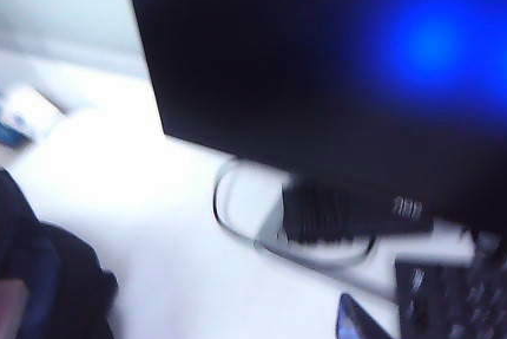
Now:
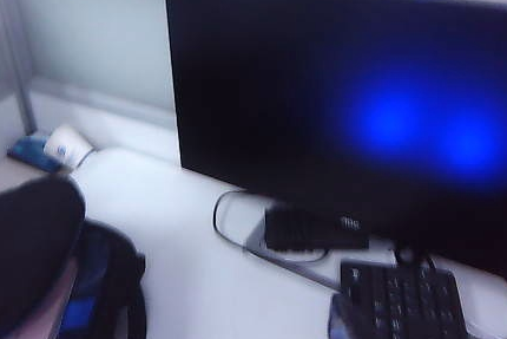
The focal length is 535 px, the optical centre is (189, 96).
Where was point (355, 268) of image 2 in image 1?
[418, 268]
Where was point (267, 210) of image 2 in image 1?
[284, 187]
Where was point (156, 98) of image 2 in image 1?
[124, 39]
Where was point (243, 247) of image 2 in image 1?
[255, 242]
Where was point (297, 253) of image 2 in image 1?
[331, 245]
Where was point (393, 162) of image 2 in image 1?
[481, 119]
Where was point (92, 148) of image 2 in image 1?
[58, 111]
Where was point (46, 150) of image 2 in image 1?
[2, 119]
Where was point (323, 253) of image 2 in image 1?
[368, 244]
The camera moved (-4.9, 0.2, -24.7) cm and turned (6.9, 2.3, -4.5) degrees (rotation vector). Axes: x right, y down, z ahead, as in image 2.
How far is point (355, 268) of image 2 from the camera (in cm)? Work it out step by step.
In image 1: (418, 268)
Lens distortion: small
Corrected for the turn = (418, 268) rotated by (-6.9, -2.3, 4.5) degrees = (386, 356)
Parallax in y = 356 - 268 = 88 px
Pixels from centre = 356 - 96 = 260 px
Depth = (focal length * move down - pixels from centre * move ahead) / parallax = (535 * 0.2 - 260 * (-24.7)) / 88 = (107 - (-6422)) / 88 = 6529 / 88 = 74.2 cm
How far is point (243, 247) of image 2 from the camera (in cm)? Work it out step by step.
In image 1: (255, 242)
Lens distortion: small
Corrected for the turn = (255, 242) rotated by (-6.9, -2.3, 4.5) degrees = (221, 317)
Parallax in y = 317 - 247 = 70 px
Pixels from centre = 317 - 96 = 221 px
Depth = (focal length * move down - pixels from centre * move ahead) / parallax = (535 * 0.2 - 221 * (-24.7)) / 70 = (107 - (-5458.7)) / 70 = 5565.7 / 70 = 79.5 cm
